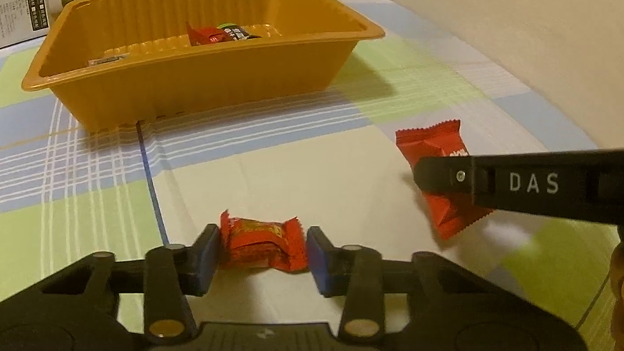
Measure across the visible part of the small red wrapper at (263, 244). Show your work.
Physical size ≈ 2.4 cm
Edges: (262, 267), (265, 222)
Size in the image = √((265 - 262)² + (267 - 222)²) = 45 px
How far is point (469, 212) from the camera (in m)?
0.158
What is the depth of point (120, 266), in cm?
9.0
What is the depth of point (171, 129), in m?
0.245
